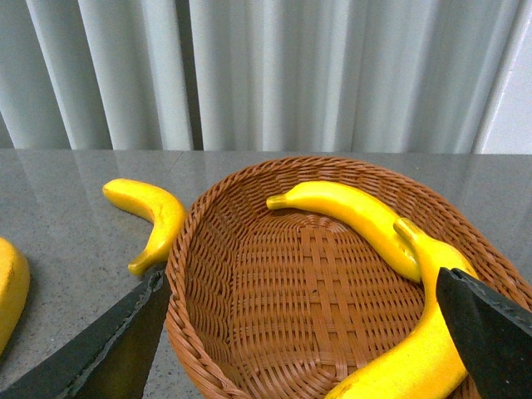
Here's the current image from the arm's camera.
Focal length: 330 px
Okay so which is closer to the fingers, the yellow banana at x=145, y=199 or the woven basket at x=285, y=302? the woven basket
